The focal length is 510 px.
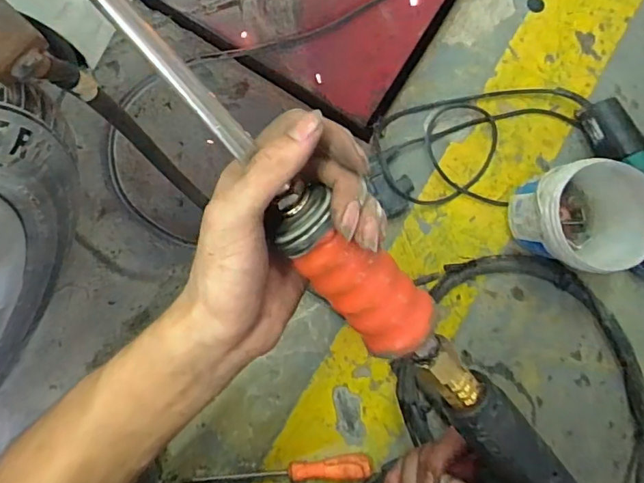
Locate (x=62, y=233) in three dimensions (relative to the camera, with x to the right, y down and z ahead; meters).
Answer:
(-0.307, -0.010, 0.574)

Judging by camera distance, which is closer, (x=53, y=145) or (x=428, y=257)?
(x=53, y=145)

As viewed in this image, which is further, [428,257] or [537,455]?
[428,257]

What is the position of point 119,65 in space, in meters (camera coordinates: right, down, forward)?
(-0.318, -0.276, 0.740)

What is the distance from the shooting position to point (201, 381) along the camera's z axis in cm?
30.5

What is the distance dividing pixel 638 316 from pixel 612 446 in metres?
0.201

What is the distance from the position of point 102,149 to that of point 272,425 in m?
0.476

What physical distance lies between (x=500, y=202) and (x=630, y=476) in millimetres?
444

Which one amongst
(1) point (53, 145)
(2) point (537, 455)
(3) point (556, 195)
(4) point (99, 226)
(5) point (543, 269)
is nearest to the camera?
(2) point (537, 455)

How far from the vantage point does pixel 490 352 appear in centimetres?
81.0

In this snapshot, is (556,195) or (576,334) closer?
(556,195)

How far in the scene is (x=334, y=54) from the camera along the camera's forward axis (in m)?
0.784

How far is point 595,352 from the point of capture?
2.745ft

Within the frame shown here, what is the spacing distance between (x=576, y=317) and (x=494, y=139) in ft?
0.963

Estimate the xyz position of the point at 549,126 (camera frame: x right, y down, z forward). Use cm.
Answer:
(35.2, -18.4, 81.8)

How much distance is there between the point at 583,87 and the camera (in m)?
0.815

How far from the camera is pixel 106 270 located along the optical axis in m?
0.731

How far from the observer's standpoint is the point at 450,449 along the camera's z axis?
0.405 m

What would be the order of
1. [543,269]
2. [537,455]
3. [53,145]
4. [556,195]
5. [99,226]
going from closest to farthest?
1. [537,455]
2. [53,145]
3. [556,195]
4. [99,226]
5. [543,269]

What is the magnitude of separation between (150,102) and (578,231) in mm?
681

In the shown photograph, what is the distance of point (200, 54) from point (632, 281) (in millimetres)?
740

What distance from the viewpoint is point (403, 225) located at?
2.572 feet

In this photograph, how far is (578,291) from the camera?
0.811 m
